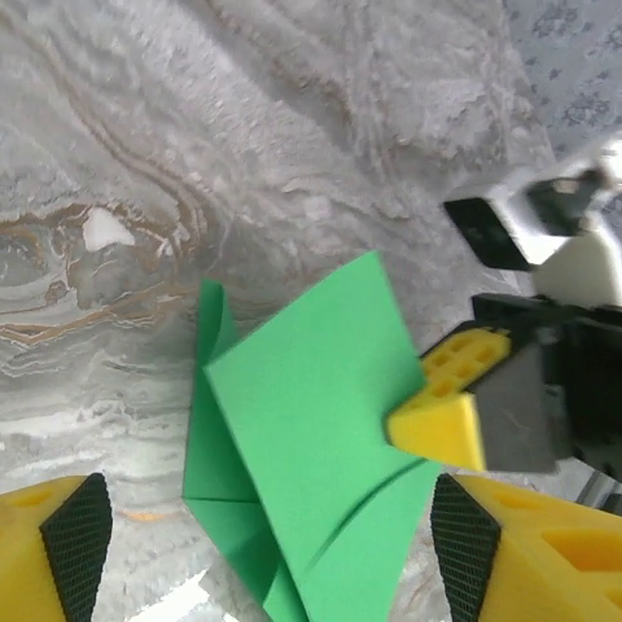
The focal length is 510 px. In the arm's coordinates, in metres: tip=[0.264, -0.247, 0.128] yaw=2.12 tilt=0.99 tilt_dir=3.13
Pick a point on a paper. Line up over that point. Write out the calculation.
Paper: at (311, 504)
Spot straight below the gripper: (70, 496)
Error right in the image ≈ 0.081 m
Error up in the image ≈ -0.003 m
Image right, in the arm's axes = (cos(yaw), sin(yaw)) = (cos(2.12), sin(2.12)) = (-0.522, 0.853)
Image up, in the arm's axes = (-sin(yaw), cos(yaw)) = (-0.853, -0.522)
Move = error right * image right + error up * image up = 0.081 * (-0.522, 0.853) + (-0.003) * (-0.853, -0.522) = (-0.040, 0.071) m
New position = tip + move = (0.264, -0.247) + (-0.040, 0.071) = (0.224, -0.176) m
Length of the move = sqrt((-0.040)^2 + 0.071^2) = 0.081 m
Already lined up (within 0.02 m)? 0.081 >= 0.02, so no
